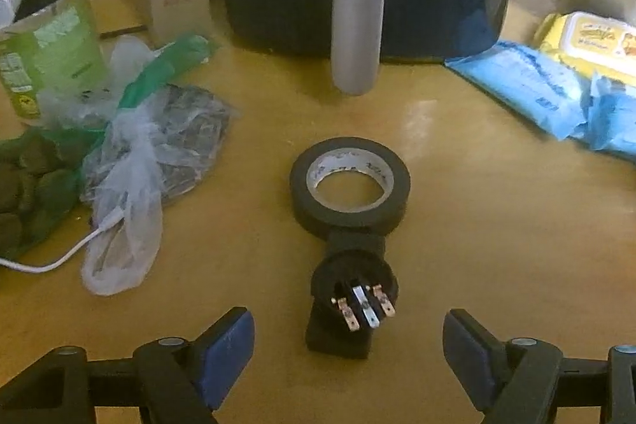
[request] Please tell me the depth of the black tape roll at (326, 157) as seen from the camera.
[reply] 29.5 cm
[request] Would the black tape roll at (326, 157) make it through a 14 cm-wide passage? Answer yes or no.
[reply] Yes
